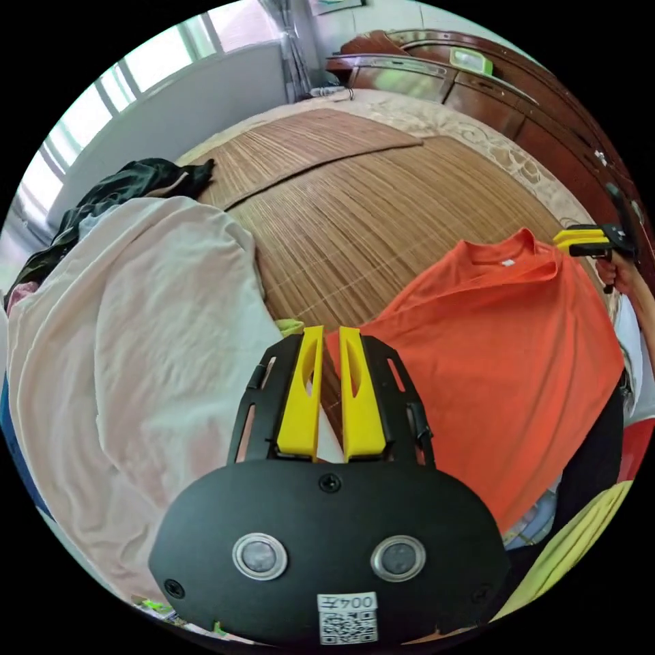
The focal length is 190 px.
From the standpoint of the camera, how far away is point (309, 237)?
27.6 centimetres

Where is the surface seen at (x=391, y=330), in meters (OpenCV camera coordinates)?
(0.071, -0.003, 0.210)

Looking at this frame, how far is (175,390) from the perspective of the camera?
0.133 m

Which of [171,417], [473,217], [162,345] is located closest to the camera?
[171,417]

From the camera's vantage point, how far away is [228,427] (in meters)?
0.139

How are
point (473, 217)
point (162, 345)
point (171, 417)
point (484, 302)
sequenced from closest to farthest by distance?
point (171, 417)
point (162, 345)
point (484, 302)
point (473, 217)

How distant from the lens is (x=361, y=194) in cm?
29.5

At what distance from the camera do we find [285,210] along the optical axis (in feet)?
0.988

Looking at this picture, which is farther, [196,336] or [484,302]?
[484,302]

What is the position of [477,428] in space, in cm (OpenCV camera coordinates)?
(17.1, 10.9, 16.7)

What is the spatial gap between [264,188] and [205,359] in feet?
1.218

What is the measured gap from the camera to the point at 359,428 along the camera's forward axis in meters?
0.068

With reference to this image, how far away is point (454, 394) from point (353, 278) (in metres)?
0.191

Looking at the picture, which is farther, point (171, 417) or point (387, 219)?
point (387, 219)

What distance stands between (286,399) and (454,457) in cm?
21.0

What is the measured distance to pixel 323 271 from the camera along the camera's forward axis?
0.841ft

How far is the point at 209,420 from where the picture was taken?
0.439ft

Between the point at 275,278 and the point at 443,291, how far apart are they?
22.9 centimetres

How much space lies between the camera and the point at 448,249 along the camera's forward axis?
24.9cm

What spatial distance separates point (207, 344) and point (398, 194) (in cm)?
38.5

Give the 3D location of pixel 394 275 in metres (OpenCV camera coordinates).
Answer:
(0.089, -0.079, 0.245)

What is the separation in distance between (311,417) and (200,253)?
0.238 meters

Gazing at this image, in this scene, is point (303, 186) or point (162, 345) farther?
point (303, 186)
